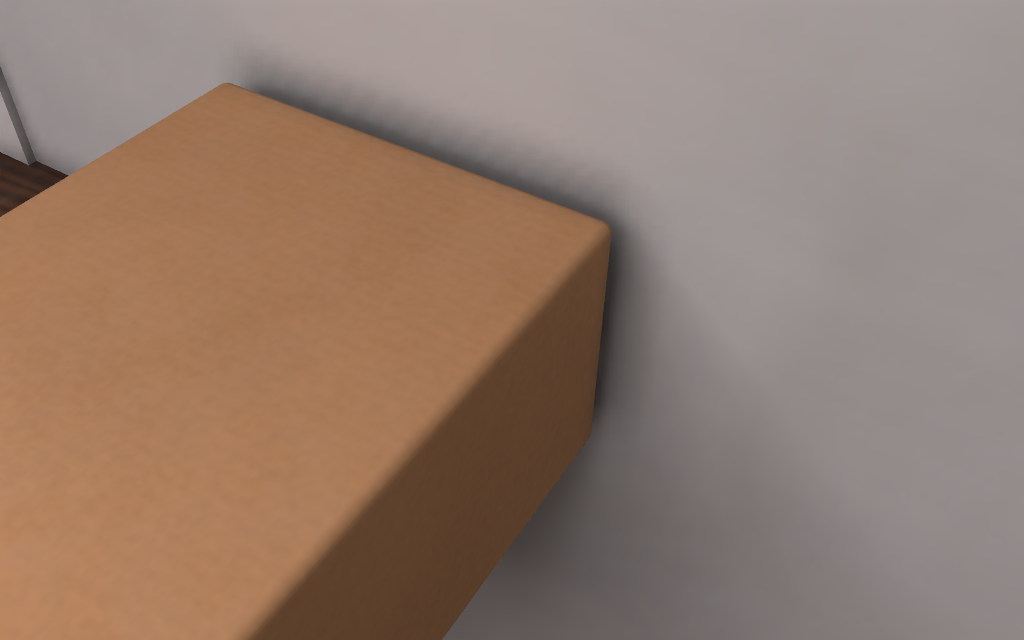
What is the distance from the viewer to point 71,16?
34.70 inches

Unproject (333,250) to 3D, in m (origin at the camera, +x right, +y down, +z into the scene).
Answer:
(-0.114, -0.044, 0.624)

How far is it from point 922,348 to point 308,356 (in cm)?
37.2

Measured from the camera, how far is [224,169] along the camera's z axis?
27.08 inches

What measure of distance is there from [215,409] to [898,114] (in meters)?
0.398

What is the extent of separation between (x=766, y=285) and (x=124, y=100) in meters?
0.622

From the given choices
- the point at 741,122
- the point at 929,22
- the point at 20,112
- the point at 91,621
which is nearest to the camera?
the point at 91,621

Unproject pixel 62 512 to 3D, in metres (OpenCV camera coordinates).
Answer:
(-0.218, 0.093, 0.475)

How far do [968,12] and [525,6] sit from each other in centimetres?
25.7

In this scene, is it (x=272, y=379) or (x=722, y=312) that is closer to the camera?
(x=272, y=379)

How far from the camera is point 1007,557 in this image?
2.190 ft

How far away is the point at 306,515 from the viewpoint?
47.6 centimetres

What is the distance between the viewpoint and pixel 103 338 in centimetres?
56.3

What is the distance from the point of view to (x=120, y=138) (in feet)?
3.144

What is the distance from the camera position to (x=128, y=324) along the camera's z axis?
57.2cm

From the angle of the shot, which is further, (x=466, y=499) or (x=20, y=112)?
(x=20, y=112)

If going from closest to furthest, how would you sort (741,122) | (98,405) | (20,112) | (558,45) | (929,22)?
(929,22)
(98,405)
(741,122)
(558,45)
(20,112)

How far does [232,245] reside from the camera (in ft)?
2.055

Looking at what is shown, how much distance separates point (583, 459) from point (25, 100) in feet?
2.237

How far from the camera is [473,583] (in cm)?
67.3

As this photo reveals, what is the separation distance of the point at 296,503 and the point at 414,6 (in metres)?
0.353

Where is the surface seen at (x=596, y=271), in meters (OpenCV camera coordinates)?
(0.056, -0.032, 0.653)

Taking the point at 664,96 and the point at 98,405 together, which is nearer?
the point at 98,405
